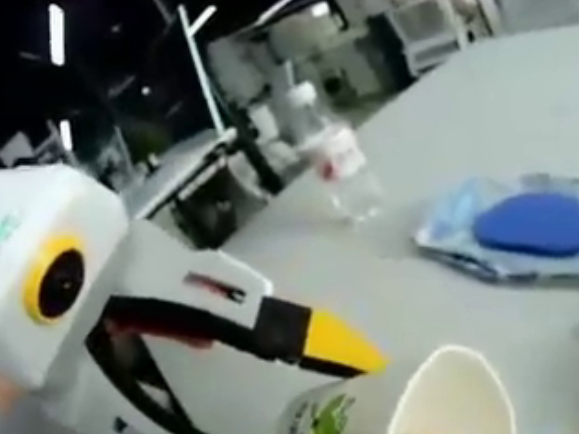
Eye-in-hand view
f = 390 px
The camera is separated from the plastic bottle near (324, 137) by 40.7 cm.
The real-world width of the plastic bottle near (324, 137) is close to 5.8 cm.
